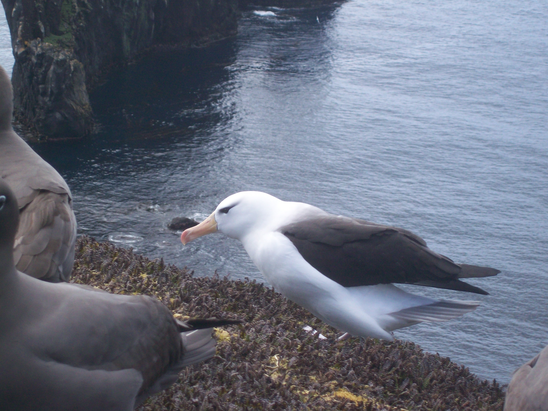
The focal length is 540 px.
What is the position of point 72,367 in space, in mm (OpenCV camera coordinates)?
(-1195, 962, 3180)

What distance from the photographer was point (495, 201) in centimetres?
2038

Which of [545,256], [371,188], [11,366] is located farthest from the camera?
[371,188]

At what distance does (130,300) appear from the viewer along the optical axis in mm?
3760

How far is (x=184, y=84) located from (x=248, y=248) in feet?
85.2

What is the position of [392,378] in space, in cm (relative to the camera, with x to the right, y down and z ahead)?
(120, 175, 544)

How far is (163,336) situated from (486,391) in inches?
158

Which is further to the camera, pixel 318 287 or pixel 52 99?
pixel 52 99

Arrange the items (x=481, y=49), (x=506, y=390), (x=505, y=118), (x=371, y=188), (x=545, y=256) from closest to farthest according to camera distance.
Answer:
(x=506, y=390)
(x=545, y=256)
(x=371, y=188)
(x=505, y=118)
(x=481, y=49)

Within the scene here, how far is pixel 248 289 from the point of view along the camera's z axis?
23.9 ft

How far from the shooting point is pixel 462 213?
62.9 feet

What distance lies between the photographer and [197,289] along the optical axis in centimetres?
670

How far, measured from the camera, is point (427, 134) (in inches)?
1025

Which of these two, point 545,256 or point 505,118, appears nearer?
point 545,256

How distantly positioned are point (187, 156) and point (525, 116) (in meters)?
17.8

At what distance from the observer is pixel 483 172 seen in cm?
2256

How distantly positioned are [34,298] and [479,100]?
101 feet

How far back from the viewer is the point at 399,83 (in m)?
32.8

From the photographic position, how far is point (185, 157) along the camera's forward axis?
22.3 metres

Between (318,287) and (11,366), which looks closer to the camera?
(11,366)

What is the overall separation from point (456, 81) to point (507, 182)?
1329cm

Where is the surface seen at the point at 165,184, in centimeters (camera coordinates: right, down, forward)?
(-399, -76, 1978)

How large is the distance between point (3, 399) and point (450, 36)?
146ft
